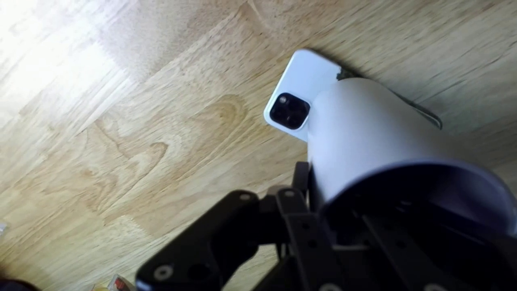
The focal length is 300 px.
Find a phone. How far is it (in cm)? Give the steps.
Location: (311, 72)
Edge pixels: (282, 130), (320, 55)
Apparent span = √((320 - 282)² + (130 - 55)²) = 84 px
Real span ≈ 7.3 cm
Distance = focal length × real span / apparent span = 300 × 7.3 / 84 = 26.1 cm
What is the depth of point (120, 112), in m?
0.292
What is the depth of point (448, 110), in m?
0.262
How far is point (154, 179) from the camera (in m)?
0.327
